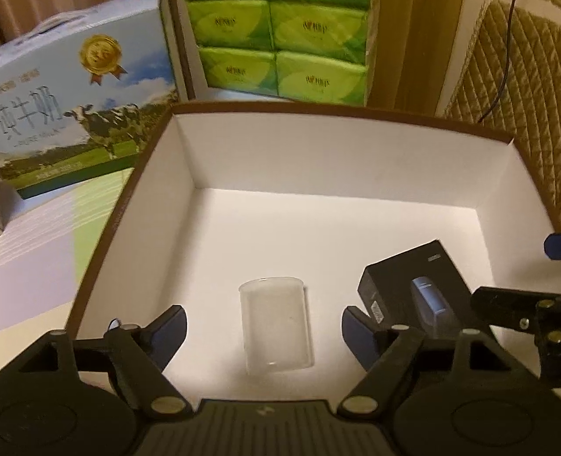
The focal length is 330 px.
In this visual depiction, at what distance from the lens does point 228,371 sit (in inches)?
9.85

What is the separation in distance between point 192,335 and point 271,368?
2.97 inches

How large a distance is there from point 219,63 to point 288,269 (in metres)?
0.35

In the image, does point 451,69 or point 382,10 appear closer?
point 382,10

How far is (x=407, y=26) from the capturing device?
573mm

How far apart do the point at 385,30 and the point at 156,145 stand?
0.55m

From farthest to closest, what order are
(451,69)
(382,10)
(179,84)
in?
(451,69) → (382,10) → (179,84)

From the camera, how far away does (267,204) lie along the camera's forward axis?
354 millimetres

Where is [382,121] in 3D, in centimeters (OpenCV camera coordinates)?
(9.2, -9.5, 27.2)

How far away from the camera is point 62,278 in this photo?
0.985 ft

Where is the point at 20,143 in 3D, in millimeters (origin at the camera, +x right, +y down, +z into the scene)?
(-324, -108, 305)

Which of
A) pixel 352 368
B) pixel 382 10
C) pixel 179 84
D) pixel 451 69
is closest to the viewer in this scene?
pixel 352 368

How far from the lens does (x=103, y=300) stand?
0.19 metres

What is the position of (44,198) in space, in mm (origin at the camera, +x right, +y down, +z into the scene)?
(-329, -43, 371)

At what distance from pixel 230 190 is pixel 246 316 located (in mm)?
151

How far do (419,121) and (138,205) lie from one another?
251mm

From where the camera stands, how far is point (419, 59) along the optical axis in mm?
668

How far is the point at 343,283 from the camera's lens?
0.982 ft

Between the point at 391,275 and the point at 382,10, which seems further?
the point at 382,10

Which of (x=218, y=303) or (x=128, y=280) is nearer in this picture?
(x=128, y=280)

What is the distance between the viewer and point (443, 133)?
27.1 cm

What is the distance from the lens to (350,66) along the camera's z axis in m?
0.39

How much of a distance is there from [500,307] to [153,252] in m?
0.26
